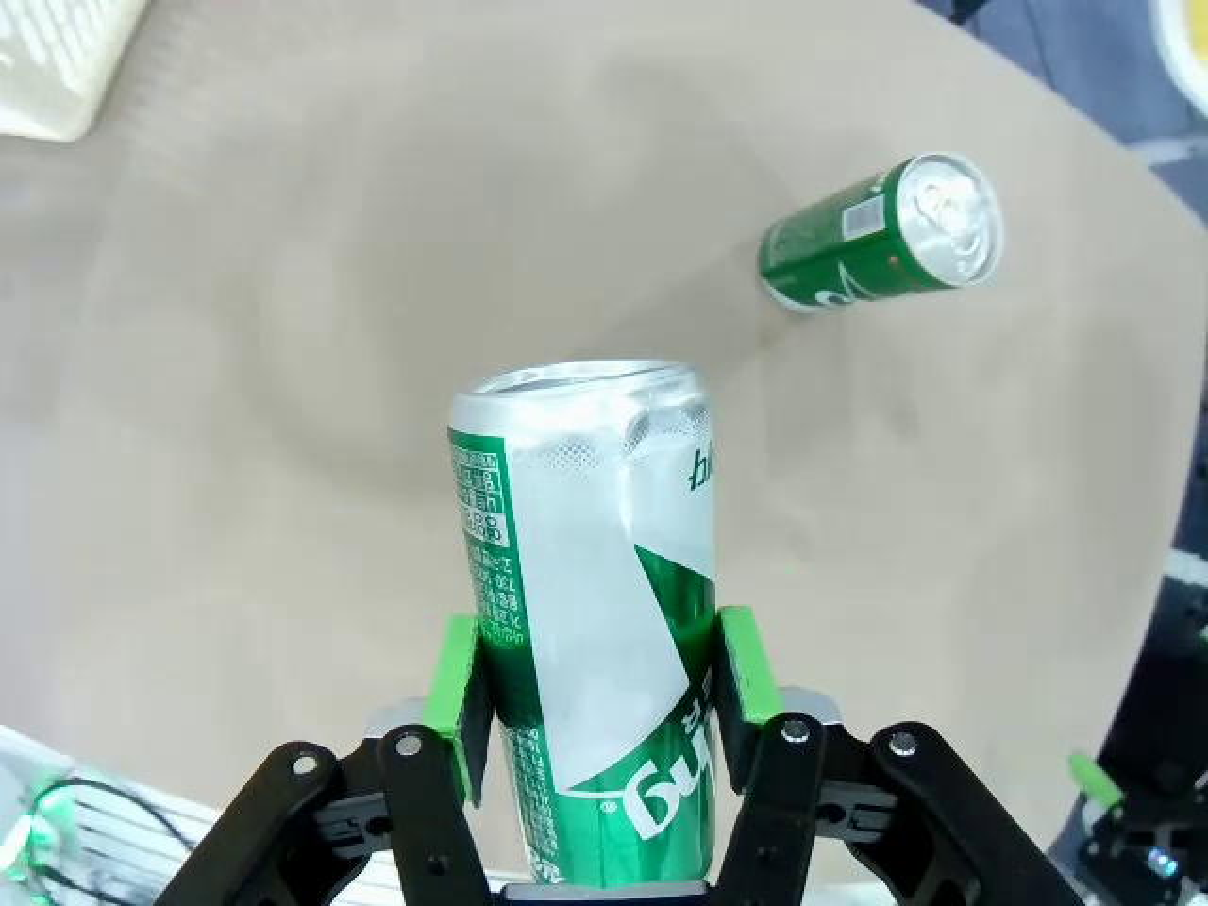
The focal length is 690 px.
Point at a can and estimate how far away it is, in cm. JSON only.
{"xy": [580, 457], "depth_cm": 11.3}
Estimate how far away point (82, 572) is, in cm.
29.7
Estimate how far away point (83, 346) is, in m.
0.28
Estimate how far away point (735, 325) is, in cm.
34.1
